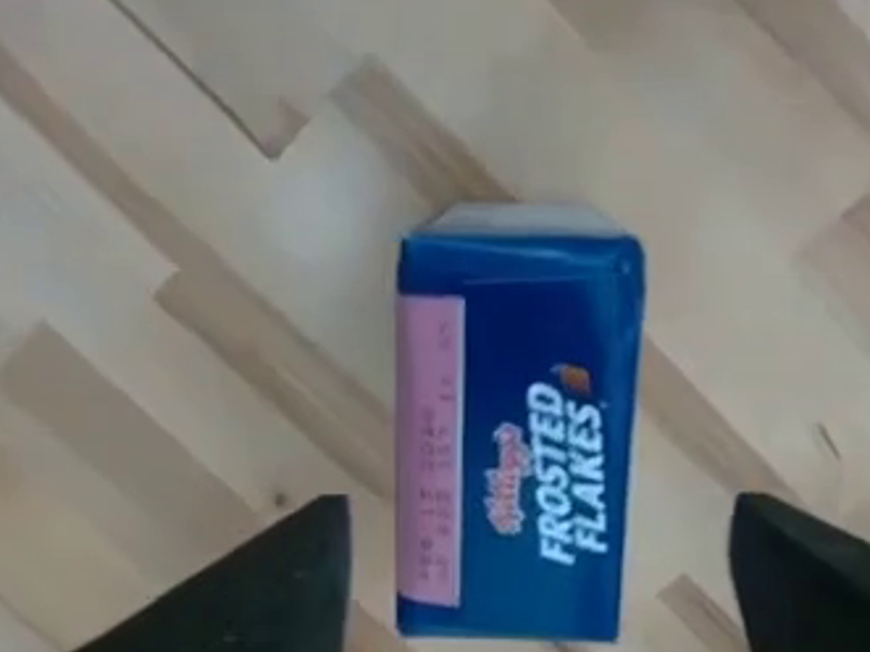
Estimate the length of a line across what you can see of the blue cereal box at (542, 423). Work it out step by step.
Physical size: about 3.7 cm
Edge pixels: (398, 423), (632, 423)
Size in pixels = 632 - 398 = 234 px
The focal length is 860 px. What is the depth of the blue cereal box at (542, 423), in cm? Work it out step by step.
Depth = focal length * physical size / size in pixels = 860 * 3.7 / 234 = 13.6 cm
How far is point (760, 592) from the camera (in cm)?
9.8
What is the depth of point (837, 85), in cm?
23.9
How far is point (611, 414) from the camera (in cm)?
13.6
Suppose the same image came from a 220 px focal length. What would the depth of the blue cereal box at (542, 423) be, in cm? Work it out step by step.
Depth = focal length * physical size / size in pixels = 220 * 3.7 / 234 = 3.5 cm
